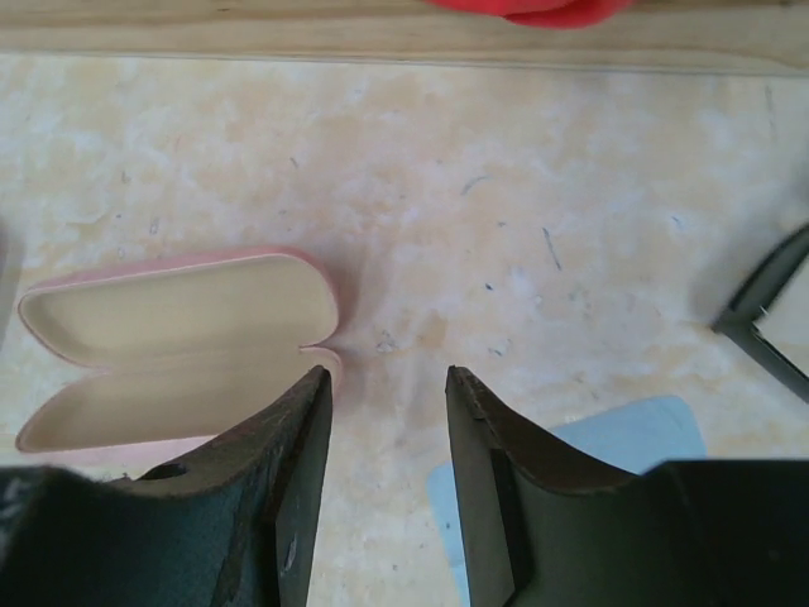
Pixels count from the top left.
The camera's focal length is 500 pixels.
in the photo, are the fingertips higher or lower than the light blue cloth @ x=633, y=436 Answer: Higher
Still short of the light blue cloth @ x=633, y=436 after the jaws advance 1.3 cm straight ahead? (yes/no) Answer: Yes
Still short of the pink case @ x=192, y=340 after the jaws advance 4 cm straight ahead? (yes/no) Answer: Yes
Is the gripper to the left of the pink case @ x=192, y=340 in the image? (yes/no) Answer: No
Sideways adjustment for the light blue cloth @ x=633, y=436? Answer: Right by 11.7 cm
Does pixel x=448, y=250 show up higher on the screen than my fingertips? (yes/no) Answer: Yes
